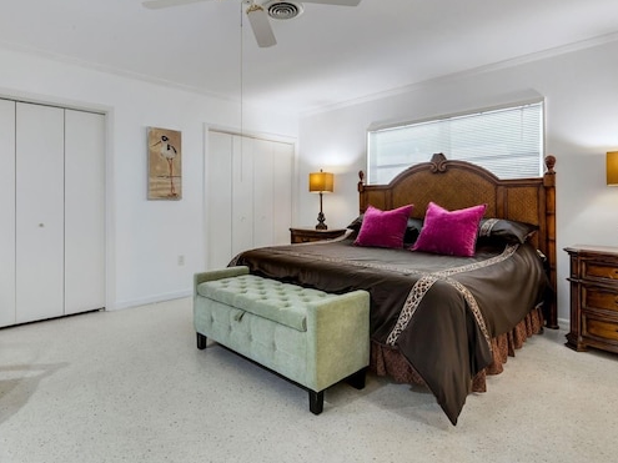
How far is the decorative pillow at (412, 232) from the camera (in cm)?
369.5
